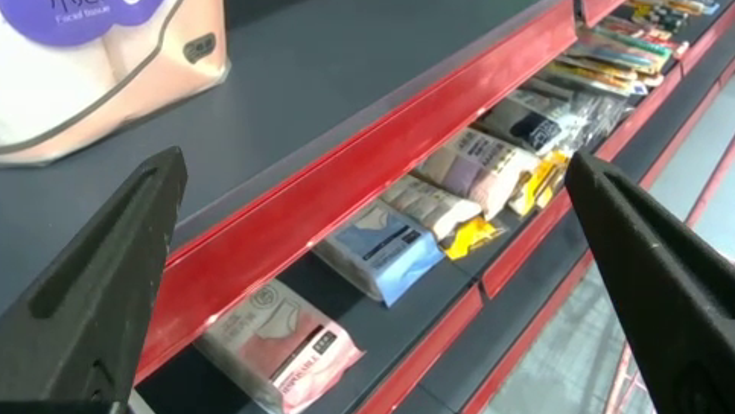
Input: Does pixel x=107, y=67 fall at a range of less than 54 cm from the camera?
[A] Yes
[B] No
Output: A
Input: Relative to the camera, is pixel x=443, y=233 farther off than pixel x=180, y=251?
[A] Yes
[B] No
Output: A
Input: From this vantage point, how far off is pixel x=5, y=297?
[A] 6 cm
[B] 3 cm
[C] 21 cm
[D] 11 cm
Output: C
Input: Can you tell how far pixel x=448, y=326 is from the camera?
[A] 36 cm
[B] 71 cm
Output: B
